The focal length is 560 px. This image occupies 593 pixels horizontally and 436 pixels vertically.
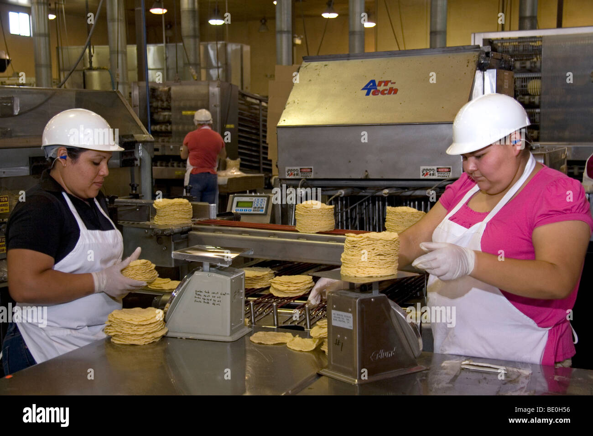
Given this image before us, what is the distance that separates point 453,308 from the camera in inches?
74.5

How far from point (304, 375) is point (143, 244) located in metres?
1.63

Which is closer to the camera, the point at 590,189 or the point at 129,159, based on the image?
the point at 590,189

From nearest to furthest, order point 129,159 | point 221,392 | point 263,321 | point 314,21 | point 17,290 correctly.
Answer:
point 221,392
point 17,290
point 263,321
point 129,159
point 314,21

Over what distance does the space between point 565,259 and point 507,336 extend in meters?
0.34

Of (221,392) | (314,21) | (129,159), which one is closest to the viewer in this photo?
(221,392)

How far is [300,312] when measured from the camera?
2332mm

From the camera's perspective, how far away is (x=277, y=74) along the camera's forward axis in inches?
253

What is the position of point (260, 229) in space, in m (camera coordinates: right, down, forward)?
(-0.18, 0.06, 2.80)

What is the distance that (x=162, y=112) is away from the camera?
8.02 m

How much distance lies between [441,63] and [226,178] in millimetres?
4207

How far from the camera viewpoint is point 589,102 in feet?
18.0

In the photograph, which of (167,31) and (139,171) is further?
(167,31)

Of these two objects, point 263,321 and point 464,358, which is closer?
point 464,358

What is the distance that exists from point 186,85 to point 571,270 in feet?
22.9

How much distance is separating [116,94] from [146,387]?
11.4 feet

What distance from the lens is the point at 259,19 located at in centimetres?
1472

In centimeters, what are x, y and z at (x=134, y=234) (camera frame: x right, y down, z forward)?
(-87, 9, 302)

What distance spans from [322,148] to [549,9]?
9566 mm

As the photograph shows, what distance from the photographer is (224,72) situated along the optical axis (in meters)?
10.0

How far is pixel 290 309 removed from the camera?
2.42 metres

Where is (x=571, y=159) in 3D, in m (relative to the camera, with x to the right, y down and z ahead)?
(2.70, -0.58, 5.50)

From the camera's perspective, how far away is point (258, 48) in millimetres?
14766
